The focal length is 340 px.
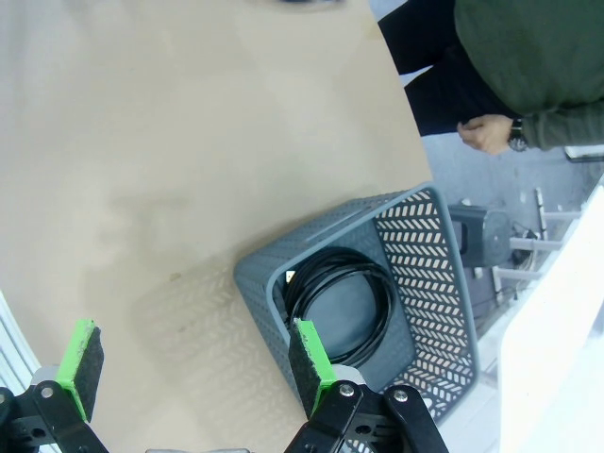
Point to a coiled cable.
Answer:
[343,303]

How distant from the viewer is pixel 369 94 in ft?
1.214

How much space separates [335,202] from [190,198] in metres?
0.160

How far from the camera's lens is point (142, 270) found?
363 millimetres

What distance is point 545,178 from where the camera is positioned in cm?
171.7

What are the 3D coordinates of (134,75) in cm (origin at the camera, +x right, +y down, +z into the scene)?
(-20.1, -20.0, 36.3)

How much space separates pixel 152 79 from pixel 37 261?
26.0cm

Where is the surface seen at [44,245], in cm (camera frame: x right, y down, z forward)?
(-29.3, 1.0, 32.6)

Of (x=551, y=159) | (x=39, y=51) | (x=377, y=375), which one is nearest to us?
(x=39, y=51)

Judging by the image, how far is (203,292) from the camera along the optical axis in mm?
366

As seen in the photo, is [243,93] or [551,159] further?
[551,159]

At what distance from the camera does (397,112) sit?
0.371 metres

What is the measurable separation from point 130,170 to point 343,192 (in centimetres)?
24.6

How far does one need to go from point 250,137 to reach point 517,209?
1850mm

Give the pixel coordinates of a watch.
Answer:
[517,136]

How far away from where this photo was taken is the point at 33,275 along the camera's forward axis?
0.323 metres

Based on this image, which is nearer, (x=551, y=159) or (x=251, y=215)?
(x=251, y=215)

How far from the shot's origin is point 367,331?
425 millimetres

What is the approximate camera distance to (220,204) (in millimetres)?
367
